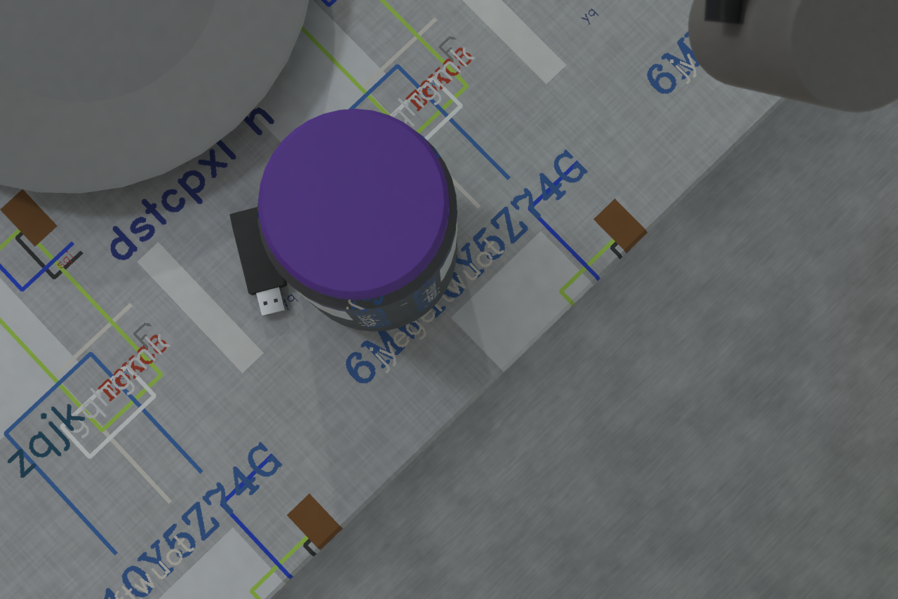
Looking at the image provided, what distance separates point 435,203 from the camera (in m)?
0.473

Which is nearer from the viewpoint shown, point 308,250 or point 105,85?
point 308,250

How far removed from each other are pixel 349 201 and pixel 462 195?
5.71 inches

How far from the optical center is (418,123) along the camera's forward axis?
0.614 meters

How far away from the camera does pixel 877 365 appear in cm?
154.1

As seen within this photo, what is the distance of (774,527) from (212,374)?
1087 mm

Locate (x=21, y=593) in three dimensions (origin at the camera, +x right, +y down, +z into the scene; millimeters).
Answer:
(-208, 143, 590)

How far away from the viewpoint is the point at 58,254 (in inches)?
23.94

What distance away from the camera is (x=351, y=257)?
47.1cm

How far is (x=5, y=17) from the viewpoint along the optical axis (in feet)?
2.024

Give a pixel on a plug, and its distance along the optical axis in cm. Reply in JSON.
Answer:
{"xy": [257, 263], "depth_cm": 59.9}

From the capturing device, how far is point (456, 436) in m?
1.535

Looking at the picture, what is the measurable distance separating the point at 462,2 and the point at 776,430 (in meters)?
1.048

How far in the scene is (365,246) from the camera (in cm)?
47.1

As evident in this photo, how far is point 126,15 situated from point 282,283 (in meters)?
0.160

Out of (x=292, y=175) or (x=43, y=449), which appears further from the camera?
(x=43, y=449)

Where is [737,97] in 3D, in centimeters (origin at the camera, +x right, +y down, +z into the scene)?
(14.6, -10.2, 61.5)
